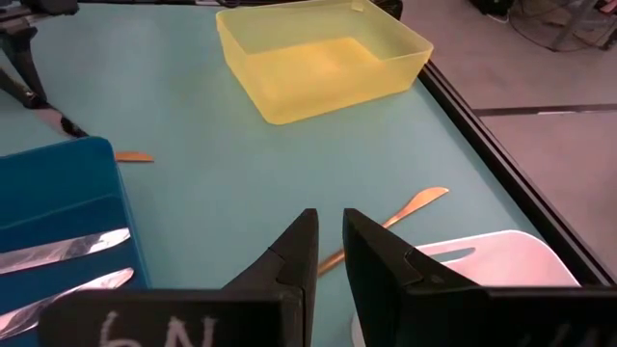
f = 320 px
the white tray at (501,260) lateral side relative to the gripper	right
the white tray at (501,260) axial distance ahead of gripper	9.8 centimetres
